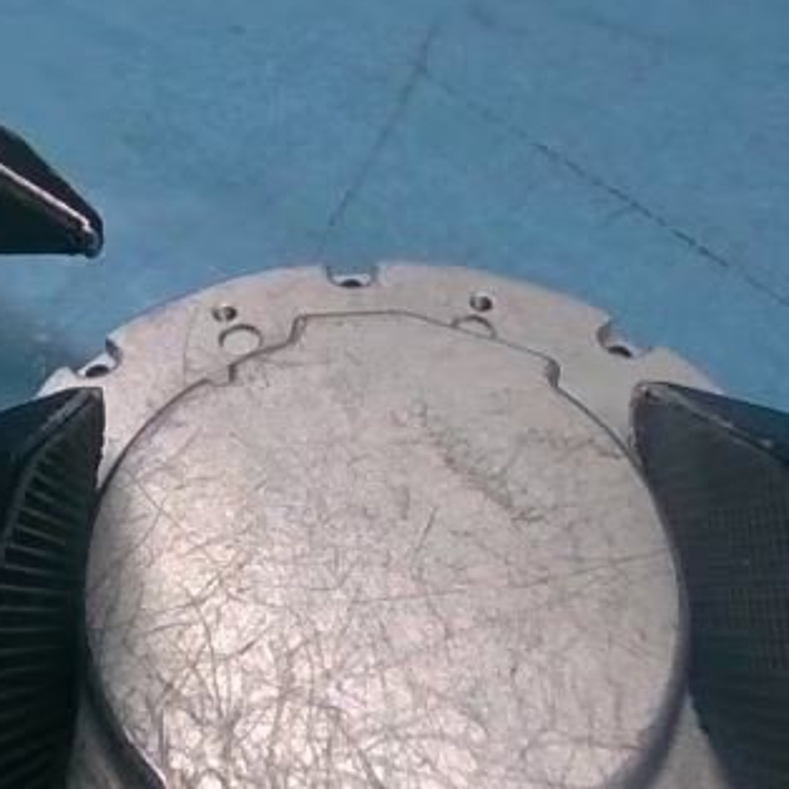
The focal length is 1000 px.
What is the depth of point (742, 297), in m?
0.162
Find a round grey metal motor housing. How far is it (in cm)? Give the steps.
Location: (385, 614)
Endpoints: (90, 589), (680, 586)
Size in the image = √((680 - 90)² + (589 - 586)²) = 590 px
Real size ≈ 5.3 cm
Depth = focal length · real size / size in the image = 1000 · 5.3 / 590 = 9.0 cm
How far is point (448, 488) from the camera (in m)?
0.096
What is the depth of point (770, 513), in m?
0.079
